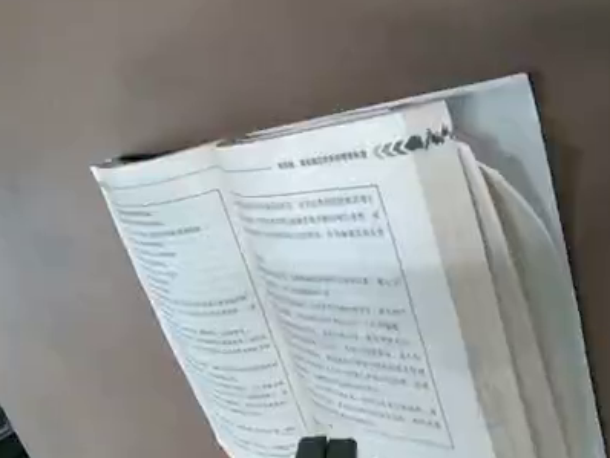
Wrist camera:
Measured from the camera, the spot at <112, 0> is 37 centimeters away.
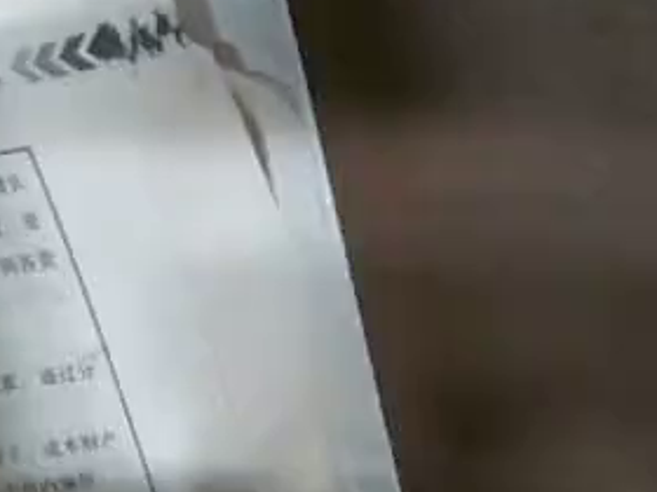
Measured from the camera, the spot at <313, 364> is 13 centimeters away.
